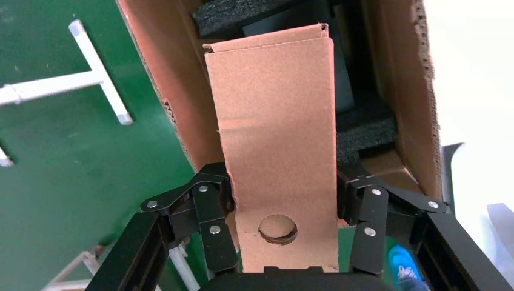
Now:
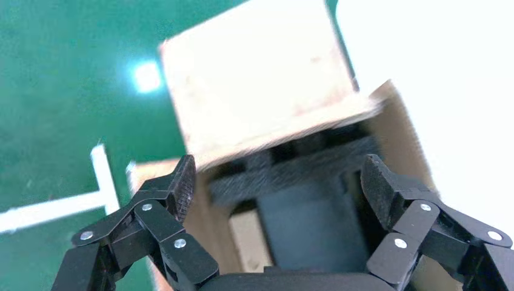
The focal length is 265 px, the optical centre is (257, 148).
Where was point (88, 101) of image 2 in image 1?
out of view
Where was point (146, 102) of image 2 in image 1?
out of view
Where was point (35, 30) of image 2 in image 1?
out of view
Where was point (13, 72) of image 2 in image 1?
out of view
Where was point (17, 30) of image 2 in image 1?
out of view
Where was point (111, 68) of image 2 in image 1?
out of view
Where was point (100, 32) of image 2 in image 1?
out of view
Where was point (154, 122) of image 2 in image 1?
out of view
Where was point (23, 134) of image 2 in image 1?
out of view
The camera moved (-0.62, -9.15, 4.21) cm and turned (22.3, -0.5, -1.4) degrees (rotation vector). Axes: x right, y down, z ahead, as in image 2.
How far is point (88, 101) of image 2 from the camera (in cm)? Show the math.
Match in image 1: out of view, so can't triangulate
Depth by eye ≈ 54.8 cm
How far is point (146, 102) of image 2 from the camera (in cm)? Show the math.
Match in image 1: out of view, so can't triangulate
Depth by eye ≈ 52.3 cm
